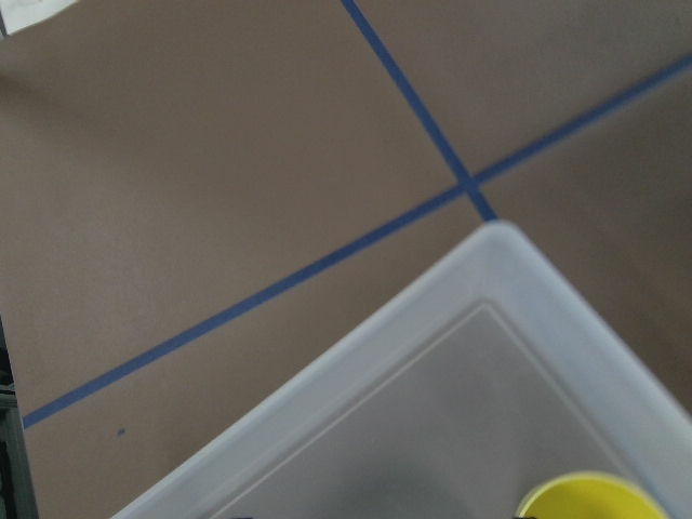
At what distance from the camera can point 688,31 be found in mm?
454

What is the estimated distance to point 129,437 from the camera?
0.395 meters

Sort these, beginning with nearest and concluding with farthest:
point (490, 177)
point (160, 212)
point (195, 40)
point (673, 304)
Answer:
point (673, 304), point (490, 177), point (160, 212), point (195, 40)

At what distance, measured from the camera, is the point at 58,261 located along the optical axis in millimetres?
464

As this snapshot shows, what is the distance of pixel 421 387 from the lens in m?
0.375

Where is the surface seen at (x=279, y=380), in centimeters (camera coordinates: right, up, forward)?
(-5.3, -9.2, 39.5)

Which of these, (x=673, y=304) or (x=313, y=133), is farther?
(x=313, y=133)

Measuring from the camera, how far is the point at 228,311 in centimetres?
42.0

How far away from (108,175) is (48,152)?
81 mm

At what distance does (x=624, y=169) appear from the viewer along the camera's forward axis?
1.369 ft

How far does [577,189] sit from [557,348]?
14.0 centimetres

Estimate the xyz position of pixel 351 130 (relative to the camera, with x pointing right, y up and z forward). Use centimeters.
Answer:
(0.5, 12.4, 47.1)

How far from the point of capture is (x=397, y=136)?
46.1 centimetres

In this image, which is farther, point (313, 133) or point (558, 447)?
point (313, 133)

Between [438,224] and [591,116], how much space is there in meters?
0.168

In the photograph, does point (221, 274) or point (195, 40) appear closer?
point (221, 274)

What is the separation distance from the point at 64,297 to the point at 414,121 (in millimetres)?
354

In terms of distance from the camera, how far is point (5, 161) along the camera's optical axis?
0.518 m

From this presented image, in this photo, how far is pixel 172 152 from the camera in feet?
1.613

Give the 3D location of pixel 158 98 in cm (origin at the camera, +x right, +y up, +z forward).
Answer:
(-19.4, 16.9, 51.9)

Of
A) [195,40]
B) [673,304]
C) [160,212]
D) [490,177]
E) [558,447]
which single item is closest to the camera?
[558,447]

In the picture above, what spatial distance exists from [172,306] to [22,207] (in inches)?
7.99

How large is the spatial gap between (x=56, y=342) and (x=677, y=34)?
618 millimetres
